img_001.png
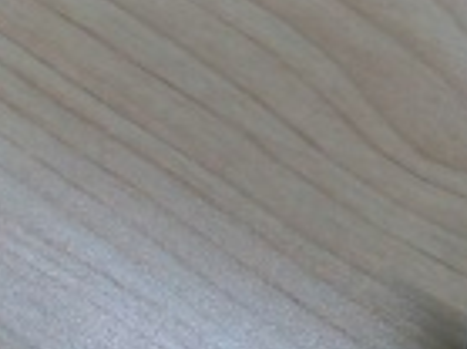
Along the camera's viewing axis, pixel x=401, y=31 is 14.2 cm out.
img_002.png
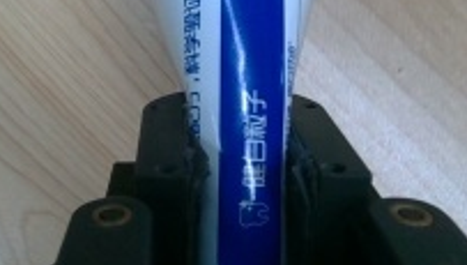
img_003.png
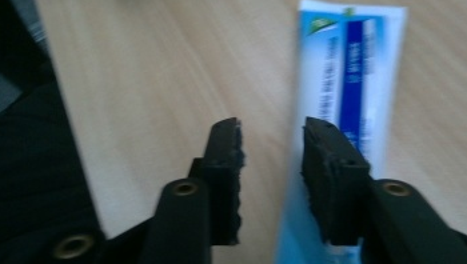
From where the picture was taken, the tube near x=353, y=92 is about 12.9 cm away.
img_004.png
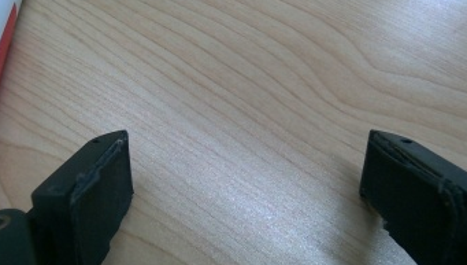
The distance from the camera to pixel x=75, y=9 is 14.4 cm.
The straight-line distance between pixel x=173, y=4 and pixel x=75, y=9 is 4.9 cm.
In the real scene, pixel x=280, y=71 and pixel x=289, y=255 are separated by 7.3 cm, point to point.
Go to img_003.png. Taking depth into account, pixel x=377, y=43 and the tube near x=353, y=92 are 3.8 cm apart.
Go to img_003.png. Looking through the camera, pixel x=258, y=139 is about 15.8 cm away.
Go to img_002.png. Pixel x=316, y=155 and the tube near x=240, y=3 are 2.8 cm apart.
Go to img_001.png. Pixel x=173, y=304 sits 10.7 cm from the camera.
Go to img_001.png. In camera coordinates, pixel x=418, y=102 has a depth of 13.3 cm.
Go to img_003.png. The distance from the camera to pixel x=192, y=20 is 19.7 cm.
